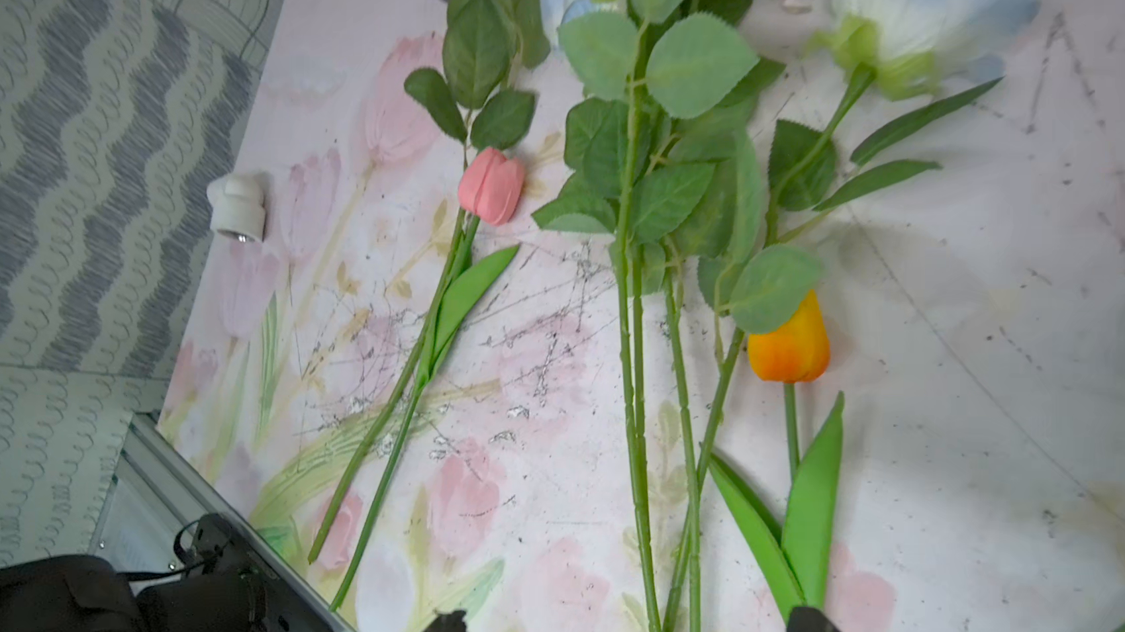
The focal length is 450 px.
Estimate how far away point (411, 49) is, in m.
0.38
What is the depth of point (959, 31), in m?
0.17
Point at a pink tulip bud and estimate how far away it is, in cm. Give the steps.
Pixel: (489, 189)
Edges: (477, 214), (507, 158)
Apparent size = sqrt((507 - 477)^2 + (214 - 158)^2) = 64 px
Actual size ≈ 3.9 cm
Distance = focal length * actual size / apparent size = 450 * 3.9 / 64 = 27.4 cm
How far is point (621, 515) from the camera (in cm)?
25.3
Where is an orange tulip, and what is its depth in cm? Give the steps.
Pixel: (789, 355)
Edges: (780, 326), (818, 377)
Apparent size = sqrt((818 - 780)^2 + (377 - 326)^2) = 64 px
Actual size ≈ 2.7 cm
Distance = focal length * actual size / apparent size = 450 * 2.7 / 64 = 19.0 cm
